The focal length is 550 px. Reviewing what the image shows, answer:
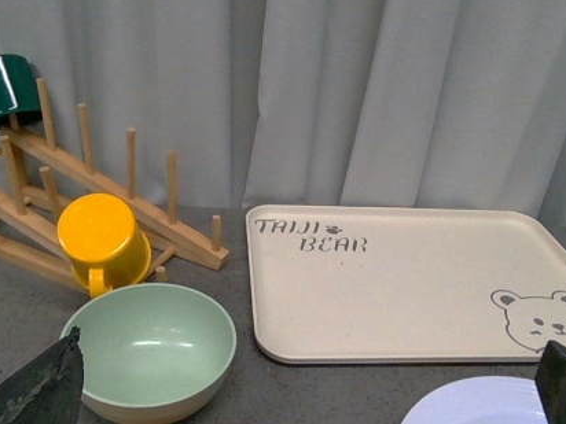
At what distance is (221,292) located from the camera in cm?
57.7

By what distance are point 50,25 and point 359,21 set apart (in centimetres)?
34.6

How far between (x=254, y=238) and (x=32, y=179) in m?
0.296

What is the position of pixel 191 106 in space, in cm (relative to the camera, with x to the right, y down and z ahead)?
(-10.9, -12.4, 65.7)

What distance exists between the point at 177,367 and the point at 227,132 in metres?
0.319

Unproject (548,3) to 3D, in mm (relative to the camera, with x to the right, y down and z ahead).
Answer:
(286, -224, 623)

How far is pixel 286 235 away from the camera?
2.240 feet

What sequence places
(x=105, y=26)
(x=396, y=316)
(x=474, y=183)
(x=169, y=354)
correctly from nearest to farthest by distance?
(x=169, y=354) < (x=396, y=316) < (x=105, y=26) < (x=474, y=183)

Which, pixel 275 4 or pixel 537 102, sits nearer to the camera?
pixel 275 4

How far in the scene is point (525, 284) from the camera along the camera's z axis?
2.088 ft

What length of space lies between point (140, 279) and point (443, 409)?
11.60 inches

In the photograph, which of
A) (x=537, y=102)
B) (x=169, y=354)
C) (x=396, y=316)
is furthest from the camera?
(x=537, y=102)

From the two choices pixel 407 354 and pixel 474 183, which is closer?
pixel 407 354

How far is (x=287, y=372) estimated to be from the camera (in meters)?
0.481

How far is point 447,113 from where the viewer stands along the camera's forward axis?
2.256ft

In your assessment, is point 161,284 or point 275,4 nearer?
point 161,284

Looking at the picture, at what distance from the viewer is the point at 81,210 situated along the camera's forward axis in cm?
47.8

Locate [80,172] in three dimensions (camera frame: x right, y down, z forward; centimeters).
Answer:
(-23.3, -4.5, 62.5)

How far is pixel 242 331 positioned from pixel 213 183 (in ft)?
0.810

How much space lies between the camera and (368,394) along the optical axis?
1.536ft

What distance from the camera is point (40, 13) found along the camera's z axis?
0.614m

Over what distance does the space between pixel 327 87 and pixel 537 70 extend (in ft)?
0.786

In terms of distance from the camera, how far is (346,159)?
0.716 m
